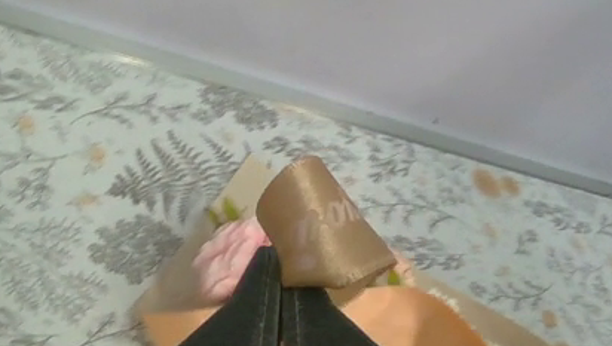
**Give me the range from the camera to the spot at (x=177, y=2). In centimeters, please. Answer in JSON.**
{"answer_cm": 56.7}

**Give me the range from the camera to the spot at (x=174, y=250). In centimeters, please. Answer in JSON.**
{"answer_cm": 49.4}

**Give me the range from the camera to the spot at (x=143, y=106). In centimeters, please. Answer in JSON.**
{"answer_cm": 55.5}

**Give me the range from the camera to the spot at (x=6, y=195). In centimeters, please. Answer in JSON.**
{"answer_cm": 45.2}

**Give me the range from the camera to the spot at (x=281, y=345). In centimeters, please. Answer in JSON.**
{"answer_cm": 9.6}

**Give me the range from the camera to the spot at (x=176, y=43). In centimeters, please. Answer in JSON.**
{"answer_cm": 60.5}

